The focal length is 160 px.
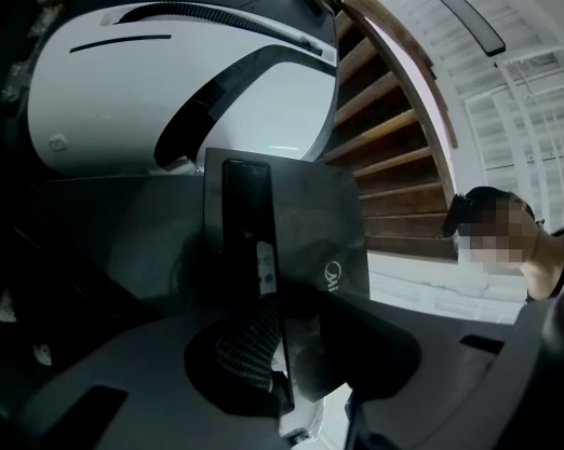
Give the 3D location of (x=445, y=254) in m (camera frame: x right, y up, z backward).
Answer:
(1.671, -0.348, -1.209)

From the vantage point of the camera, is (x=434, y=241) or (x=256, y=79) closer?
(x=256, y=79)

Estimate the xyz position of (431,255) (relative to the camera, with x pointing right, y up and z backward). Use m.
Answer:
(1.629, -0.376, -1.371)

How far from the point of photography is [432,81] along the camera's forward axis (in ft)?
2.545

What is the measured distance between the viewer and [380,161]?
1.245 meters

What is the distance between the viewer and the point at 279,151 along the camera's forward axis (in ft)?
1.468

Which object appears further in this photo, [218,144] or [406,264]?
[406,264]

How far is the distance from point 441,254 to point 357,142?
1485 mm

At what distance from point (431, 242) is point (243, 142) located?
6.595ft

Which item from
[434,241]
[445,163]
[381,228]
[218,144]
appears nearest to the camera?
[218,144]

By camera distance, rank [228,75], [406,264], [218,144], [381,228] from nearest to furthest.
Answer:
[228,75] < [218,144] < [406,264] < [381,228]

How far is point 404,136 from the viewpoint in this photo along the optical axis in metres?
0.996

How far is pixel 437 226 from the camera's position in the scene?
3.949 ft

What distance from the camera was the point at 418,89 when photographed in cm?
81.0

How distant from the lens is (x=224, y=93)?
28.0 cm

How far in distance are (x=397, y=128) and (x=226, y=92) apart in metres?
1.389

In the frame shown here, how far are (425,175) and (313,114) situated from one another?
127.9 cm

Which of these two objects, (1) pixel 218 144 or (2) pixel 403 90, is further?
(2) pixel 403 90

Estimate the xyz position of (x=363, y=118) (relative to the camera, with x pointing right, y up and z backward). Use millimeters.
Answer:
(713, 955, -1166)

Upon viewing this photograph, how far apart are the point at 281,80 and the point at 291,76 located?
3.2 centimetres

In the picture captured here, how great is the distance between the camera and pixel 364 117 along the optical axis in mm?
1154

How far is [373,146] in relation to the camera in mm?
1300

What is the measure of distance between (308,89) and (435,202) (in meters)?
1.506
